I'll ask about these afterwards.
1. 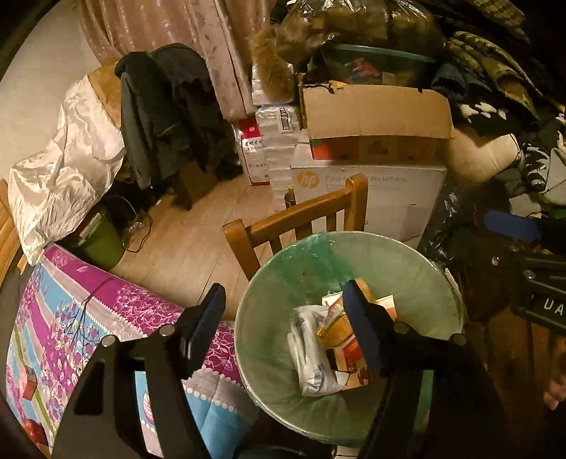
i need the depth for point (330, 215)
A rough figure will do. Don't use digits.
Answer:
thirty-nine centimetres
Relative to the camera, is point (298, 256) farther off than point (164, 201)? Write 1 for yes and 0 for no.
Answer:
0
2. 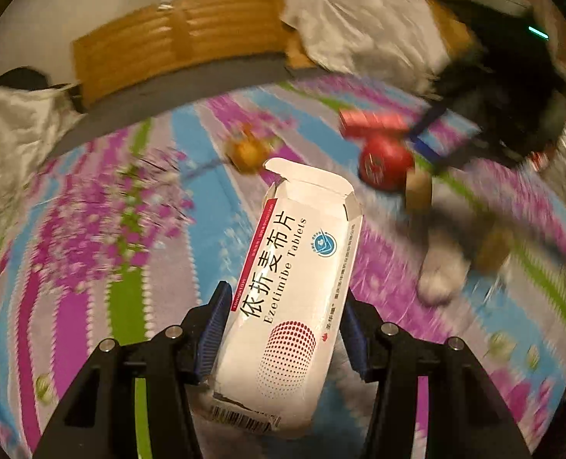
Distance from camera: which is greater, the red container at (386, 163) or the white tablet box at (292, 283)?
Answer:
the red container
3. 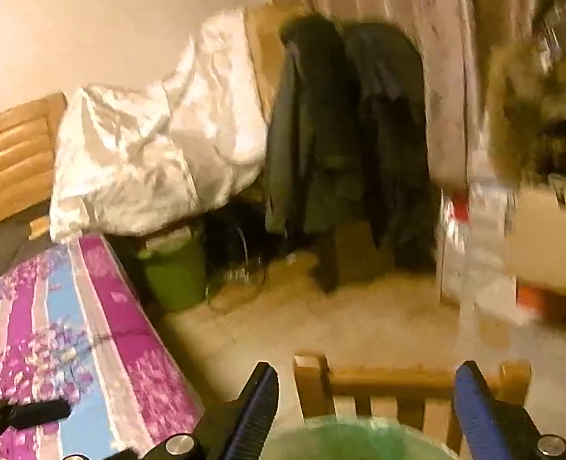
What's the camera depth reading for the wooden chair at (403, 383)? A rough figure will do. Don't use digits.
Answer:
thirty-six centimetres
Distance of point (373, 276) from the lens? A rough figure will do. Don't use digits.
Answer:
one hundred fifty-eight centimetres
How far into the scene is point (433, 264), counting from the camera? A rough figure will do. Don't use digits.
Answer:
one hundred forty-eight centimetres
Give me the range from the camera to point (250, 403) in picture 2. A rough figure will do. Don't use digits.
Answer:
eight centimetres
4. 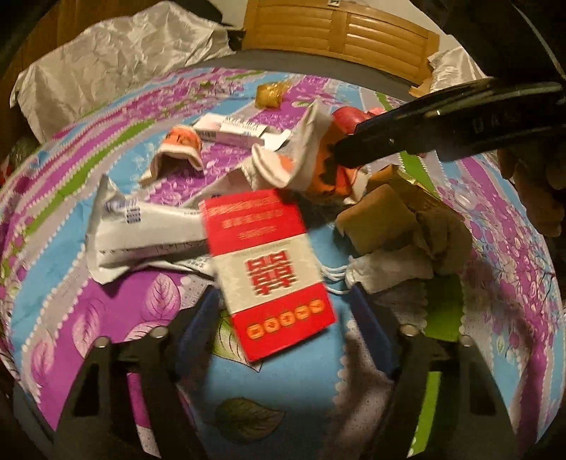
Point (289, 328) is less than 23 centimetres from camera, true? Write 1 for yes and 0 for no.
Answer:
1
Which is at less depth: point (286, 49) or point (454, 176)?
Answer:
point (454, 176)
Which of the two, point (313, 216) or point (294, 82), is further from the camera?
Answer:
point (294, 82)
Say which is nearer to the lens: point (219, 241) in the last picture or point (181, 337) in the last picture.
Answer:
point (181, 337) in the last picture
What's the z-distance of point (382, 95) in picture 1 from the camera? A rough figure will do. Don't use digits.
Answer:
forty centimetres
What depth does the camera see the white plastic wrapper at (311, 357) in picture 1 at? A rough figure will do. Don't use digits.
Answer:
twenty-five centimetres
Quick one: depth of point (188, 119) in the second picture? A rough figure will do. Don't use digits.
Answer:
fifty-one centimetres
